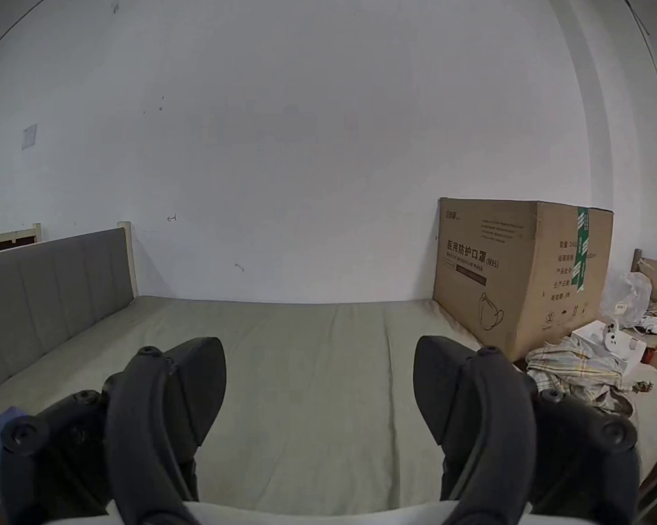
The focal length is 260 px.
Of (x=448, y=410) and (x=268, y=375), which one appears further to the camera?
(x=268, y=375)

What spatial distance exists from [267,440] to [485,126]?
148.5cm

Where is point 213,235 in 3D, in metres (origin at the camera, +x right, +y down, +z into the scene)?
(-0.514, -0.112, 1.076)

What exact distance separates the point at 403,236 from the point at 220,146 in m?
0.919

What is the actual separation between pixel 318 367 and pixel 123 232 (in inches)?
42.08

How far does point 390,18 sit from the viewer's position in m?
0.869

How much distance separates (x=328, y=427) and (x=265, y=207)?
0.872m

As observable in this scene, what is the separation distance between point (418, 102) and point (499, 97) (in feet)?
1.689

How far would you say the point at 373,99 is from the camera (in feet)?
3.230

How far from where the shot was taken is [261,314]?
3.374 ft

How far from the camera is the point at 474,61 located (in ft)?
3.039

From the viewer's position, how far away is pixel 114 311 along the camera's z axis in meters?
0.876

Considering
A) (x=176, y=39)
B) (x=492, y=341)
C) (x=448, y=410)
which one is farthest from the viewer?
(x=176, y=39)

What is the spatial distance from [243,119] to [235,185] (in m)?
0.300

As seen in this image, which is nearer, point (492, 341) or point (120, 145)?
point (492, 341)

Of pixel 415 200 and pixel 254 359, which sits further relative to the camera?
pixel 415 200

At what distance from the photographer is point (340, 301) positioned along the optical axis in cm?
119.1

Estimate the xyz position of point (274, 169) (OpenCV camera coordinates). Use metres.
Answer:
(-0.228, -0.396, 1.031)

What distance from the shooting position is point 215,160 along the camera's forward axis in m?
0.998

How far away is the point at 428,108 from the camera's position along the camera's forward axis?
100.0 centimetres

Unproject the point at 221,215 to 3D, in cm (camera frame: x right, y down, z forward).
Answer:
(-47.3, -20.1, 105.9)

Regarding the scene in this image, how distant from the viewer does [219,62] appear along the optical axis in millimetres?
880

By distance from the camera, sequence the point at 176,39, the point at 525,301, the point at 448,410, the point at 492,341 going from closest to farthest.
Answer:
the point at 448,410 < the point at 525,301 < the point at 492,341 < the point at 176,39
